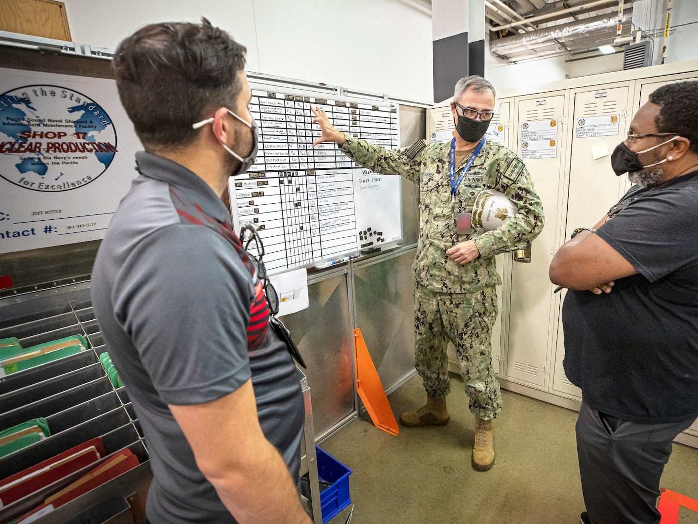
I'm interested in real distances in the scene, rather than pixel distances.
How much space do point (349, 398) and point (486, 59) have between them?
230 inches

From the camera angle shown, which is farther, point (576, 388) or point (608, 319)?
point (576, 388)

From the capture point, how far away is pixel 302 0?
2664mm

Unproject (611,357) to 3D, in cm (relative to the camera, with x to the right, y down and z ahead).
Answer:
(85, 31, 117)

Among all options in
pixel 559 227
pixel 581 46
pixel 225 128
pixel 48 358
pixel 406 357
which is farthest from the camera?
pixel 581 46

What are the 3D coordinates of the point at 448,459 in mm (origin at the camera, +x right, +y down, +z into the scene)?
(557, 1100, 2059)

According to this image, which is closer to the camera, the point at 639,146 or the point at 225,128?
the point at 225,128

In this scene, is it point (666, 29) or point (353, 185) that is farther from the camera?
point (666, 29)

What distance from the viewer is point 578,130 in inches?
81.6

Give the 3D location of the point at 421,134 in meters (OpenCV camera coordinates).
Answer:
(0.52, -0.90, 2.61)

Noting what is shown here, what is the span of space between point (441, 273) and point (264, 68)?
1782mm

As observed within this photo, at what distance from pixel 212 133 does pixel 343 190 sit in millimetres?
1403

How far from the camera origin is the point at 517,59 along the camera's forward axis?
251 inches

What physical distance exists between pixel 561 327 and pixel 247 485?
7.39 feet

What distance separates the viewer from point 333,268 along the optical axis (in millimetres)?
2117

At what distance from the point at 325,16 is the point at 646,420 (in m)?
3.14

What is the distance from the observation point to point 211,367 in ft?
1.85

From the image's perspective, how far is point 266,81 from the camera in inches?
65.0

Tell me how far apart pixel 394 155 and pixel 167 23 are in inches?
61.9

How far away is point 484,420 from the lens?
201cm

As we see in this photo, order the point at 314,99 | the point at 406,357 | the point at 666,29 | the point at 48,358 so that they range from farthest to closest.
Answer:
the point at 666,29 > the point at 406,357 > the point at 314,99 > the point at 48,358

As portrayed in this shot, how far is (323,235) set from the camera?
2.01m

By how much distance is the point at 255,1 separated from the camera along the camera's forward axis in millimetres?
2342
